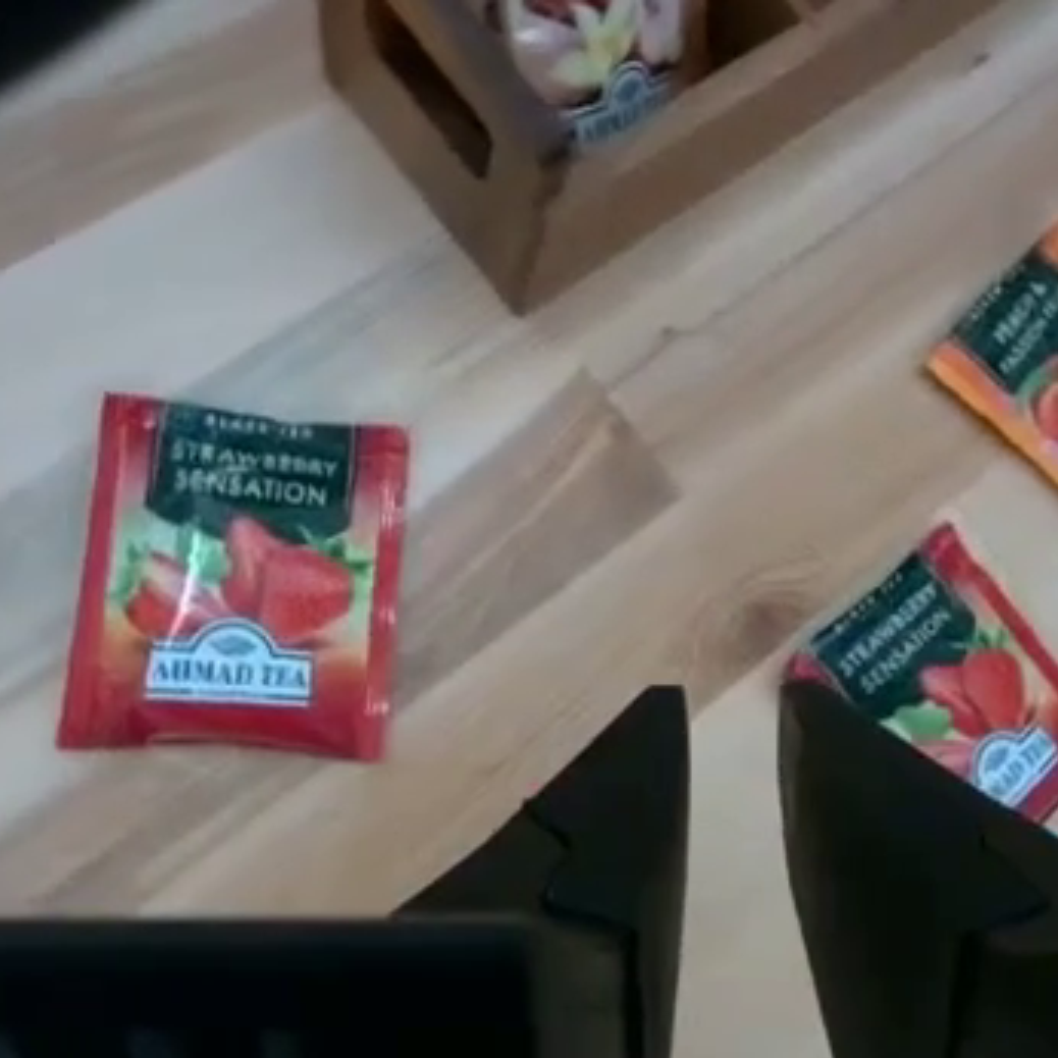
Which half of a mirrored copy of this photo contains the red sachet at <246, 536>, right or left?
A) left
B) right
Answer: B) right
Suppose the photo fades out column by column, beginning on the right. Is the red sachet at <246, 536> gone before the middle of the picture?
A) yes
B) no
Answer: B) no
